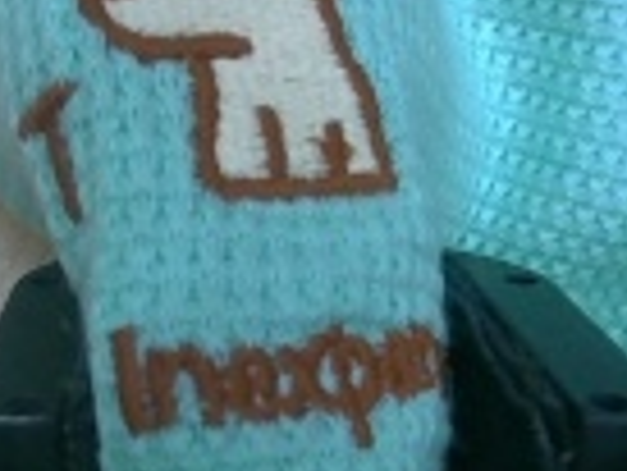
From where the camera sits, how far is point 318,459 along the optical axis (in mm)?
66

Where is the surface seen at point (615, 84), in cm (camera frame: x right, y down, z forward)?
(2.8, -1.4, 10.0)

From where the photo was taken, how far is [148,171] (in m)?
0.07

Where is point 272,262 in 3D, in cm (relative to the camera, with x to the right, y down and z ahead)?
(-0.3, 0.2, 7.2)

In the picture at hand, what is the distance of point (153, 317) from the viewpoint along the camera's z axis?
0.07 metres

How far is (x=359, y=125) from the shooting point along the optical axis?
73mm

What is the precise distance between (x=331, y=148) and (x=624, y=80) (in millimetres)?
40

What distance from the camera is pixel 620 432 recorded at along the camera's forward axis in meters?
0.07

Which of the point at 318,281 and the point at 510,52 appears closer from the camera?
the point at 318,281

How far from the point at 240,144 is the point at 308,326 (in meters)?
0.01

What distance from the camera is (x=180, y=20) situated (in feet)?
0.25

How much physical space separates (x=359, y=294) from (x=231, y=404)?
0.01 metres

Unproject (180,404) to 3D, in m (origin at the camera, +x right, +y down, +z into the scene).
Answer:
(-0.009, 0.011, 0.063)

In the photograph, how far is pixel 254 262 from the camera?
0.07m

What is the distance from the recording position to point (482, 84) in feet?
0.33

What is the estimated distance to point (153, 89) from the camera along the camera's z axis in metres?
0.07

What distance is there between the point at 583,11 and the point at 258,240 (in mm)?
45

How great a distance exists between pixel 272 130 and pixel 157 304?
0.02m
